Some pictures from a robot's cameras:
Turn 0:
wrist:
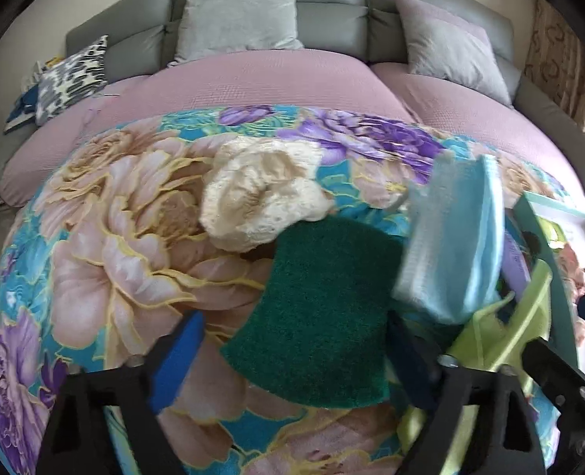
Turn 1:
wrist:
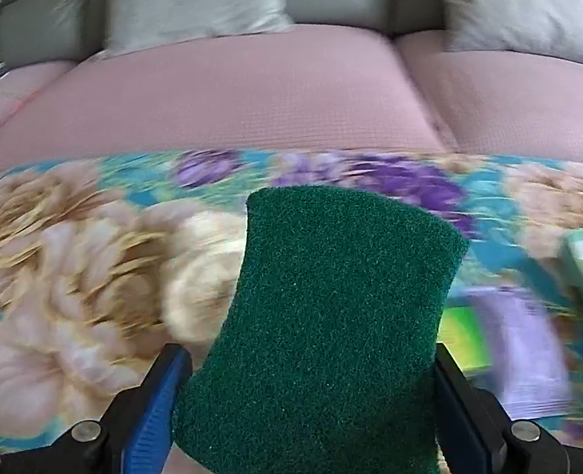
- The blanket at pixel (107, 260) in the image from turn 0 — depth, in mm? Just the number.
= 144
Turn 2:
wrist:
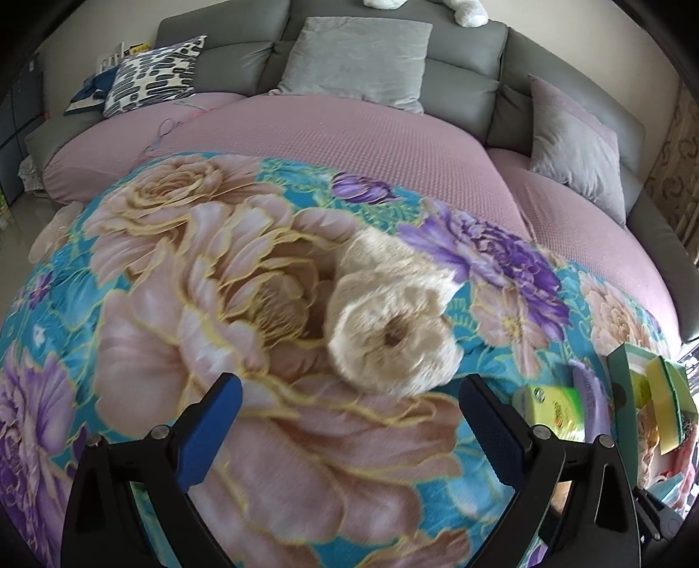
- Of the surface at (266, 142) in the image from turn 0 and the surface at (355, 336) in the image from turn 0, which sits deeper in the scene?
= surface at (266, 142) in the image from turn 0
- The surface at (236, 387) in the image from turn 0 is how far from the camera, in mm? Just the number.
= 108
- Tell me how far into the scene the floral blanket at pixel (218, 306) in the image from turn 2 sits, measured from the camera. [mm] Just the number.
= 166
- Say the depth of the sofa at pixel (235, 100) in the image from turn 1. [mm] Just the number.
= 524
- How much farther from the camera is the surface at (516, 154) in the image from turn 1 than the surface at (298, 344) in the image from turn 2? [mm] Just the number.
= 288
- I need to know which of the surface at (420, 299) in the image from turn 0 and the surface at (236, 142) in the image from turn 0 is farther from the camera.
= surface at (236, 142) in the image from turn 0
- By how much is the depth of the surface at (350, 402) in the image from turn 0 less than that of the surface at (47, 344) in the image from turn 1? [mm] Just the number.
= 179
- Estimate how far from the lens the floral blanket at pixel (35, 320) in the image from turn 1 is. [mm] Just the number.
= 272
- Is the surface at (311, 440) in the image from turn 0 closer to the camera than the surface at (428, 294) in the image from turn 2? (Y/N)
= Y
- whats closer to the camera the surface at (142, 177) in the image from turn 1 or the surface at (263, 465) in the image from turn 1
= surface at (263, 465) in the image from turn 1
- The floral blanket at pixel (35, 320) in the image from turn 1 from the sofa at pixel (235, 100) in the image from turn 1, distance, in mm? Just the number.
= 374
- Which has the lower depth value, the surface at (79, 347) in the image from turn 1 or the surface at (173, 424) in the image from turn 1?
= surface at (173, 424) in the image from turn 1
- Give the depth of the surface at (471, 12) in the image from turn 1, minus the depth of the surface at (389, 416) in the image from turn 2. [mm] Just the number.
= 505
